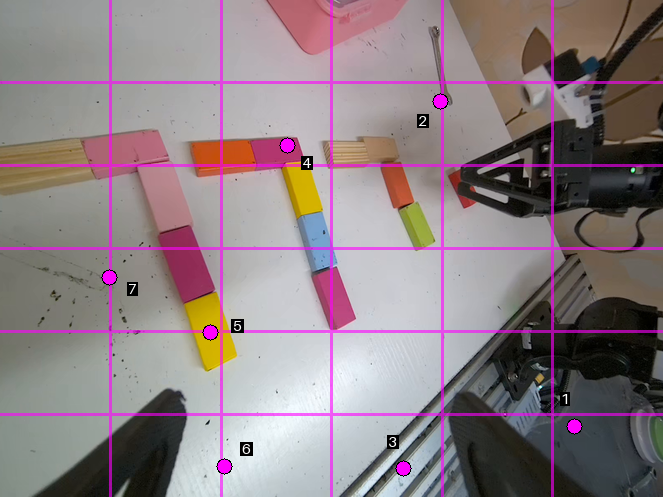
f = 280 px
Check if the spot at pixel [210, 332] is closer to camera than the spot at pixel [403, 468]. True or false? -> True.
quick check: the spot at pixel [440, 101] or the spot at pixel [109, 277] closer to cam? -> The spot at pixel [109, 277].
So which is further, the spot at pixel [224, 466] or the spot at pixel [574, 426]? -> The spot at pixel [574, 426].
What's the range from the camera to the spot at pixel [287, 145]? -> 32.1 centimeters.
